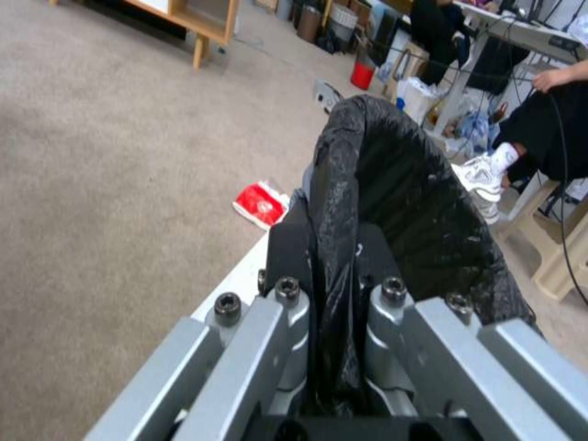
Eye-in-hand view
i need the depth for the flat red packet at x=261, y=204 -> 91.8cm from the camera.
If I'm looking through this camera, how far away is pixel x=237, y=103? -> Somewhere near 145.9cm.
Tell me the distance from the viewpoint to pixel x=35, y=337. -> I'd say 49.9cm.
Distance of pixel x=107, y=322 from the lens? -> 55.7cm or so.
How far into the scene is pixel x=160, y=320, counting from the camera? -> Maybe 59.8cm.
